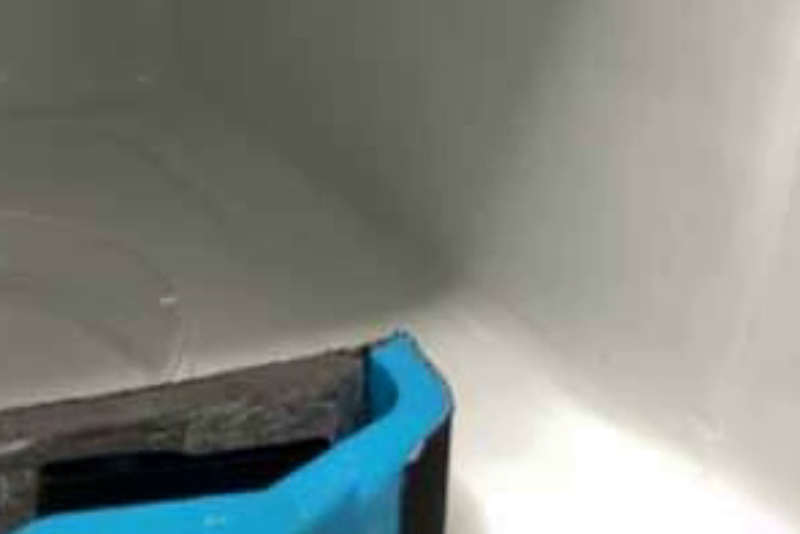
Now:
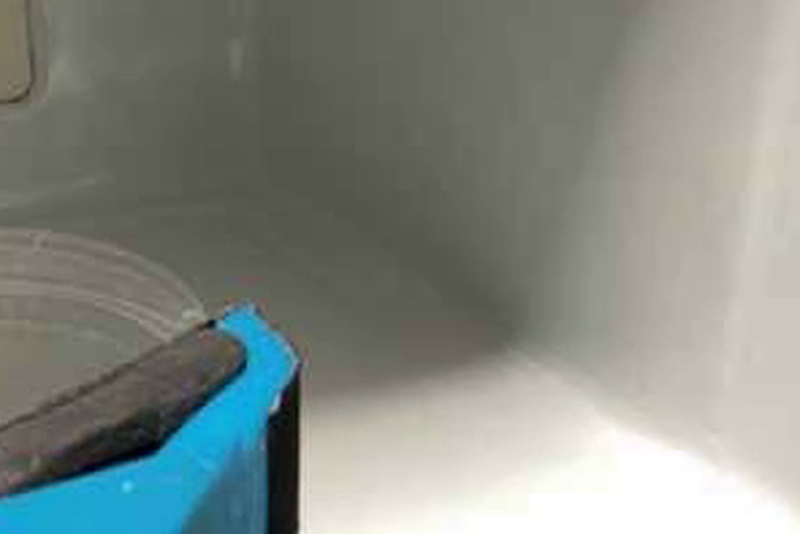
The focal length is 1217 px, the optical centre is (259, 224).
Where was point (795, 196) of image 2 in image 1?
out of view
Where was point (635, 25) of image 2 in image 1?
out of view
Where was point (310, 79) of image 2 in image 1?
out of view
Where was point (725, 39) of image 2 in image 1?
out of view
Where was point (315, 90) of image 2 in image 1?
out of view
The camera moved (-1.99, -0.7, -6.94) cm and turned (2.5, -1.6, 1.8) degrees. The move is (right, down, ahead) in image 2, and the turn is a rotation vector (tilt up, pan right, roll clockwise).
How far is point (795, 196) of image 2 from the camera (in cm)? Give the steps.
In image 1: out of view, so can't triangulate
Depth by eye ≈ 22.8 cm
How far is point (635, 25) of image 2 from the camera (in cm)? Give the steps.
In image 1: out of view, so can't triangulate
Depth by eye ≈ 26.1 cm
